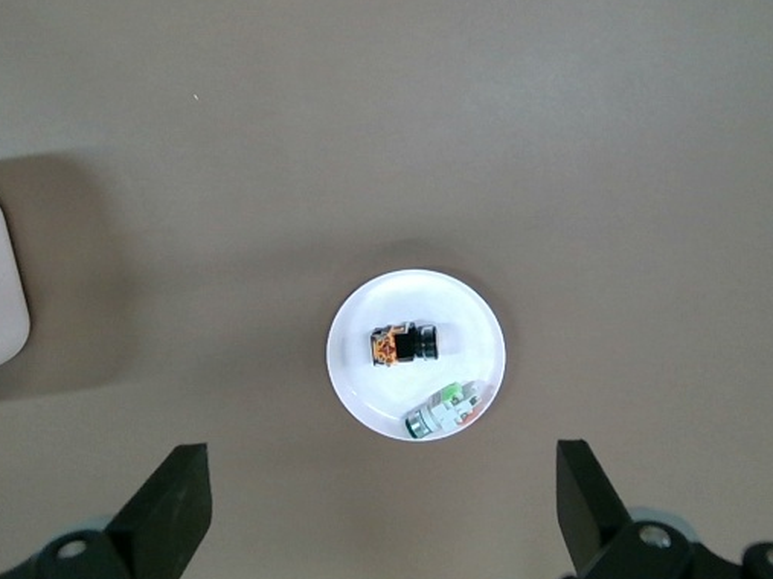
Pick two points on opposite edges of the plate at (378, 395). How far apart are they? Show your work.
Physical size ~ 18.3 cm
Opposite edges: (327, 355), (503, 355)
Size in pixels = 503 - 327 = 176 px
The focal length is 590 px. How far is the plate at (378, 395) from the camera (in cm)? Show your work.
Distance from the camera = focal length * physical size / size in pixels = 590 * 18.3 / 176 = 61.3 cm
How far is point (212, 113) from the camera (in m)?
0.60
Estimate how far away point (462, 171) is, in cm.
59.8
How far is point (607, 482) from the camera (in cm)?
12.4
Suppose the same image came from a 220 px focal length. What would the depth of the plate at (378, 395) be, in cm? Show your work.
Distance from the camera = focal length * physical size / size in pixels = 220 * 18.3 / 176 = 22.9 cm
